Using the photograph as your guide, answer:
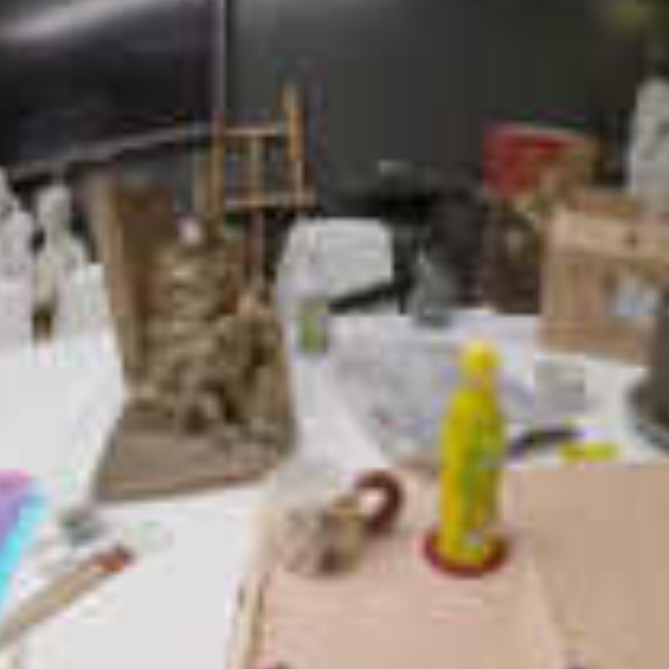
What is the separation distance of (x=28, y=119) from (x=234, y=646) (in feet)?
9.077

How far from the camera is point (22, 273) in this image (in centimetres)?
234.0

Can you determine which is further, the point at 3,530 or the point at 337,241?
the point at 337,241

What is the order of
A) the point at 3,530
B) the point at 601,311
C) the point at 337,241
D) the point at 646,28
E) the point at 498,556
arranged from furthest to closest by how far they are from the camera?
the point at 646,28 → the point at 337,241 → the point at 601,311 → the point at 3,530 → the point at 498,556

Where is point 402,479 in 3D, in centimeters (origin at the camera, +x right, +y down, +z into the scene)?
(8.2, 17.8, 67.8)

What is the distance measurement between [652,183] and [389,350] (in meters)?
1.852

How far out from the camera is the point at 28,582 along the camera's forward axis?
0.537 m

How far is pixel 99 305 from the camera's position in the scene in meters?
1.683

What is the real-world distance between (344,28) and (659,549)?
2512mm

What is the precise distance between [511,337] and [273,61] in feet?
6.358

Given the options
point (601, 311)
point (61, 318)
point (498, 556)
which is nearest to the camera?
point (498, 556)

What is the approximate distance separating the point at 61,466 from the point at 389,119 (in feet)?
7.185

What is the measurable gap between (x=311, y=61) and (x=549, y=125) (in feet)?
3.808

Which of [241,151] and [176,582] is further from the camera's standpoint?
[241,151]

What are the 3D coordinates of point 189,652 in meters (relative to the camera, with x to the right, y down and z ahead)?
(-0.144, 0.278, 0.443)

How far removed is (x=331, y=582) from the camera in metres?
0.519

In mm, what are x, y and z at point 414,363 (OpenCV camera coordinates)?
(139, 49, 978)

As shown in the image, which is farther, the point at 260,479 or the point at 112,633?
the point at 260,479

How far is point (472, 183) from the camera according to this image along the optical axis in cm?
258.0

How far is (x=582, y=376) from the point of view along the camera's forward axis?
83.3 centimetres

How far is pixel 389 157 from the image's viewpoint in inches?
100.37

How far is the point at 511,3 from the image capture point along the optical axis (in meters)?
2.286

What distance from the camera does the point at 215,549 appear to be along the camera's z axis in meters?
0.577
